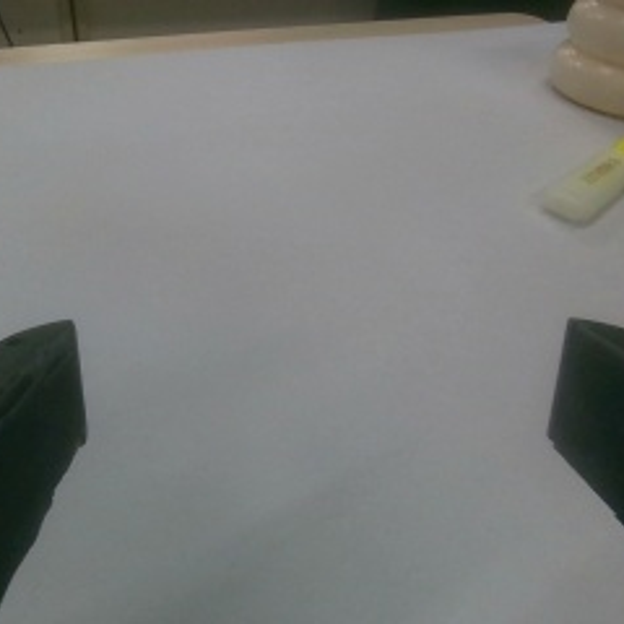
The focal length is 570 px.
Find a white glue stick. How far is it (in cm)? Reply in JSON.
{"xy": [586, 191], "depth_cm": 28.9}
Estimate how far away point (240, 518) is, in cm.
15.7
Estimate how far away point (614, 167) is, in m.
0.310
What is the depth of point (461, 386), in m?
0.200
